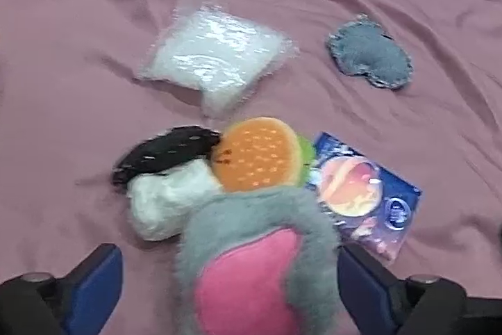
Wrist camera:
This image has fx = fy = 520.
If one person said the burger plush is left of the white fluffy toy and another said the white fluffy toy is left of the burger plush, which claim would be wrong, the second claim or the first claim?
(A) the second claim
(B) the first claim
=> (B) the first claim
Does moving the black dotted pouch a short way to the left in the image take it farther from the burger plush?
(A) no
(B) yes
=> (B) yes
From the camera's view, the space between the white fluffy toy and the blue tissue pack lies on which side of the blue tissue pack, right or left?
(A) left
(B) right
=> (A) left
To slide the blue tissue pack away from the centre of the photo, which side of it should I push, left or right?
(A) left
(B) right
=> (A) left
